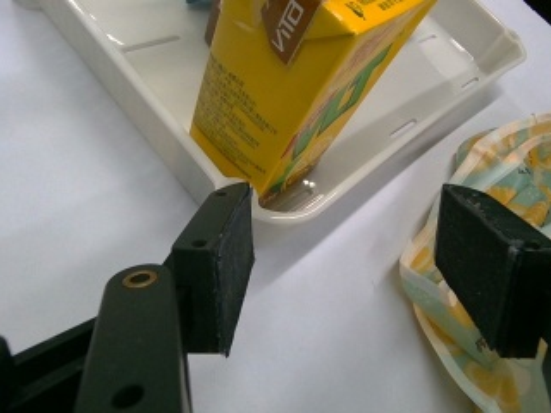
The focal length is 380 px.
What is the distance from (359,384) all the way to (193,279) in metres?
0.123

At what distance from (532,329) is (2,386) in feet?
0.296

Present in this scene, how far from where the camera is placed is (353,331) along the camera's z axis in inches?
6.81

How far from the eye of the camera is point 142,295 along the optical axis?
6.5 cm

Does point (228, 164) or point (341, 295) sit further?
point (341, 295)

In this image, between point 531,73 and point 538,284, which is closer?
point 538,284

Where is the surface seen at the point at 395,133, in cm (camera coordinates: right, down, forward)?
(8.2, -5.0, 24.9)

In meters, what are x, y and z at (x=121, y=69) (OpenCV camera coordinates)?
(-0.061, -0.055, 0.154)

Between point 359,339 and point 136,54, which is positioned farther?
point 136,54

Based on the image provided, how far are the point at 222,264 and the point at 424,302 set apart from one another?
0.130m

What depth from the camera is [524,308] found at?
69 mm

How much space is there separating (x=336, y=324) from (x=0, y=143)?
164 millimetres

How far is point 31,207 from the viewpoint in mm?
156

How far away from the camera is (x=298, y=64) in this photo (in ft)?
0.338

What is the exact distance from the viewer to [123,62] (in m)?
0.155

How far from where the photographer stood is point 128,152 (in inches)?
7.08

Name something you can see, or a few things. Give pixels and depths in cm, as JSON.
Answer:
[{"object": "white tray", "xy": [140, 95], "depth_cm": 15.2}, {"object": "yellow drink carton", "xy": [295, 95], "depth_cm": 11.0}]

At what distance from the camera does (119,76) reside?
16.0 cm
